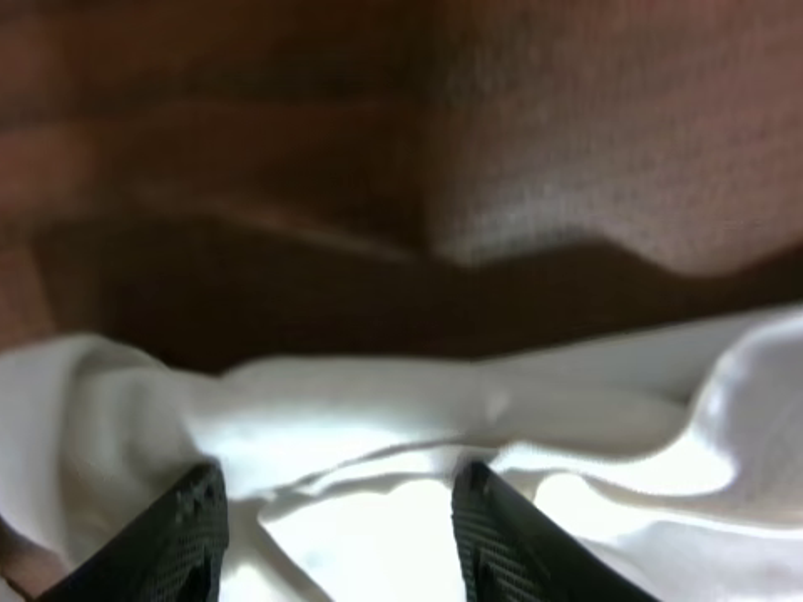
- What's the distance from my viewpoint to the white garment at x=713, y=495?
[a] 9.8 centimeters
[b] 6.8 centimeters
[c] 14.1 centimeters
- a
- What's the left-right separation from the fingertips to the white garment at x=713, y=495?
[a] right: 6.9 centimeters
[b] left: 6.9 centimeters
- a
- Please report the up or down distance, in the wrist camera image, between the gripper's pointing line and the white garment at x=713, y=495.
- down: 0.3 centimeters
